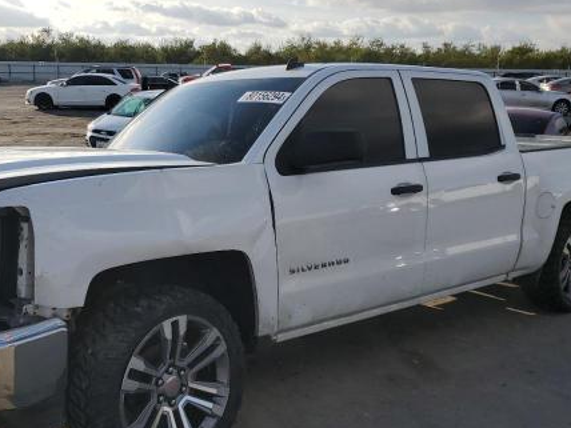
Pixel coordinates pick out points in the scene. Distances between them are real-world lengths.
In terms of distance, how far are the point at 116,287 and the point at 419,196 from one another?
1.99 meters

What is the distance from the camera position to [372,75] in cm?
453

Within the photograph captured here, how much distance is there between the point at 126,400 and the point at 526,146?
3.98 meters

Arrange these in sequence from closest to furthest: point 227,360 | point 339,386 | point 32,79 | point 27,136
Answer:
point 227,360 < point 339,386 < point 27,136 < point 32,79

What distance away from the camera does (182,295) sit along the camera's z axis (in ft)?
11.1

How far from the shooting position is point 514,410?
4.36m

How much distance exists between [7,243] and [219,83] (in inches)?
79.6

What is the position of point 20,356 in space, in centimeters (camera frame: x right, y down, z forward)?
(-103, 56, 287)

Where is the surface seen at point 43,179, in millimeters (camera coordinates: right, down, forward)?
(-1006, -145, 3086)

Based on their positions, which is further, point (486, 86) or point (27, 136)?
point (27, 136)

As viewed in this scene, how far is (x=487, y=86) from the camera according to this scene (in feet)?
17.7

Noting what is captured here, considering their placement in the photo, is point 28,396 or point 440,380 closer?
point 28,396

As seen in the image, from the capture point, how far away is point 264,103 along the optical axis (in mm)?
4172

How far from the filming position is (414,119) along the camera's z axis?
465cm

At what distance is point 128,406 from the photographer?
345cm

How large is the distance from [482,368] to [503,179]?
4.15 feet

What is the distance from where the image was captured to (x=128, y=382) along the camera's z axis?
3264mm

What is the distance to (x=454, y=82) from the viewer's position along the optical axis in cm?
509

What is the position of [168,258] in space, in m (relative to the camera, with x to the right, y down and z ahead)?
(-0.54, 0.20, 3.44)

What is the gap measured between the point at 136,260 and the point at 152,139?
1341mm

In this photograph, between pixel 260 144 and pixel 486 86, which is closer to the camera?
pixel 260 144

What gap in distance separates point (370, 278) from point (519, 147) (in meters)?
2.34

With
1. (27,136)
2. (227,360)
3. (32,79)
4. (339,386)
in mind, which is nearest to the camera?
(227,360)
